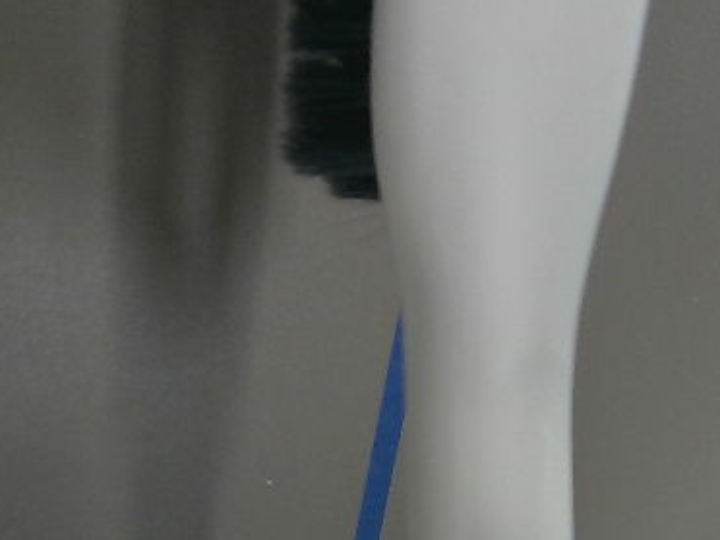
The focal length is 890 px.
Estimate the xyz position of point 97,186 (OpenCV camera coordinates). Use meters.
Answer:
(-0.067, -0.021, 0.235)

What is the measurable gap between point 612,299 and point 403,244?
0.801ft

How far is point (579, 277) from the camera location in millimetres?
97

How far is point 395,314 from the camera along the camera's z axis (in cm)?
28.6

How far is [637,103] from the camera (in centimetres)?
30.0

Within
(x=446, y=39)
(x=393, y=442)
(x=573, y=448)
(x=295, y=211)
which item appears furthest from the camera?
(x=573, y=448)

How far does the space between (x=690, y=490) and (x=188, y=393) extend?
23.6 centimetres

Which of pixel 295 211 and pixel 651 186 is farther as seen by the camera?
pixel 651 186

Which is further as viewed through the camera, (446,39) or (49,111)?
(49,111)

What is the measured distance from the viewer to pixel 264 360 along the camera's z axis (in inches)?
10.70

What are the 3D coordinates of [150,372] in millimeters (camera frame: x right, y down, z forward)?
(-60, 29, 258)

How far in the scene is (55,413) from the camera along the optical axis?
0.818ft

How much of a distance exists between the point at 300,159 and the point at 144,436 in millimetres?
156

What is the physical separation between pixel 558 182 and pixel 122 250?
0.566 ft

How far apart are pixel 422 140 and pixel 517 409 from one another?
30 millimetres

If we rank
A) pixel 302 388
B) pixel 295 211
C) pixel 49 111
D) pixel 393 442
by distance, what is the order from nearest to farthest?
pixel 49 111 < pixel 295 211 < pixel 302 388 < pixel 393 442

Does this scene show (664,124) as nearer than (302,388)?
No

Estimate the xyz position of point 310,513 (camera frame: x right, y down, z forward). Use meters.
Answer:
(-0.017, 0.082, 0.298)

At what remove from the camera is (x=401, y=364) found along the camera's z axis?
294mm

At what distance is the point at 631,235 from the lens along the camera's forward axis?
12.53 inches

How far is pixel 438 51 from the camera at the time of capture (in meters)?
0.092

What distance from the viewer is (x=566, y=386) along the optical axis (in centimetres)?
9.7

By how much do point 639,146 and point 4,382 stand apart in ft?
0.700
